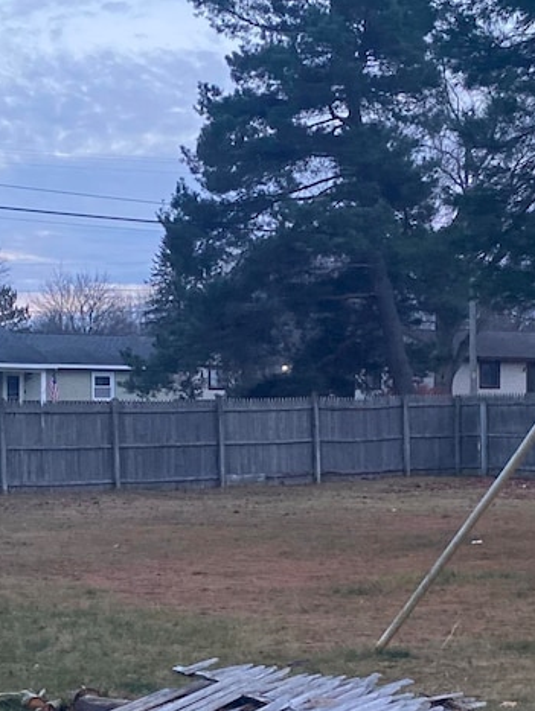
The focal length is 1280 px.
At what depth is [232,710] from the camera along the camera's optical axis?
22.4 ft

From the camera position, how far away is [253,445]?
25707 millimetres

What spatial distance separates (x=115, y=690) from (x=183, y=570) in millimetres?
5769

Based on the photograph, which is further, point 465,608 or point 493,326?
point 493,326

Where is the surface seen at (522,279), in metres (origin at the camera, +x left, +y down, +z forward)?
(-2.98, -0.88, 15.43)

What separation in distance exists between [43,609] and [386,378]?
914 inches

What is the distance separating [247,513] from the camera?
2005cm

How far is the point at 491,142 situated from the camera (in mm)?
15509

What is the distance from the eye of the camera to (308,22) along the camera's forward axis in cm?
2867

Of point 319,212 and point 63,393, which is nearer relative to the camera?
point 319,212

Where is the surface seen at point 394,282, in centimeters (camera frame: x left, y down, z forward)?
(-304, -175, 3152)

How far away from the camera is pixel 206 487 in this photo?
82.5ft

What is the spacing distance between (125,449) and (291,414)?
3.63 meters

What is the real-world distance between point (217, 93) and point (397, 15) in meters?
5.36

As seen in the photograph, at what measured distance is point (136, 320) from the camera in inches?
2798

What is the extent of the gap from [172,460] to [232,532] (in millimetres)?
7745

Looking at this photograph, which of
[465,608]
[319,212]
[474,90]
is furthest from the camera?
[319,212]

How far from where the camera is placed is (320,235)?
29.0 meters

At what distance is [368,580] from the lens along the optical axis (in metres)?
12.7

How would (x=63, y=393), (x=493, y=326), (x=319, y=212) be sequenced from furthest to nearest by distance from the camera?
(x=493, y=326)
(x=63, y=393)
(x=319, y=212)

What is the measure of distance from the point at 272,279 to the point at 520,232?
596 inches

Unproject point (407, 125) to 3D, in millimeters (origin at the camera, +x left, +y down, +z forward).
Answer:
(-3158, -5196, 29846)

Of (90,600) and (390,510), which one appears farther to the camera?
(390,510)
